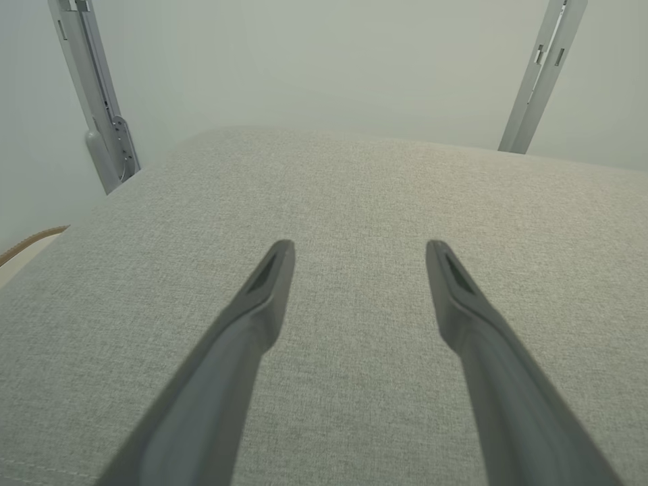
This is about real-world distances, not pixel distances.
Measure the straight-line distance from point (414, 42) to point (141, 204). About 630 millimeters
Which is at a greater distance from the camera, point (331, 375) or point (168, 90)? Point (168, 90)
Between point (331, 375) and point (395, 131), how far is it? About 700 millimeters
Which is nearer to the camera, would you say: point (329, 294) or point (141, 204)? Point (329, 294)
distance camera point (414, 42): About 665 millimeters
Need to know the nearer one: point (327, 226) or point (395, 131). Point (327, 226)
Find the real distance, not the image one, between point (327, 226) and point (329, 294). About 77 millimeters
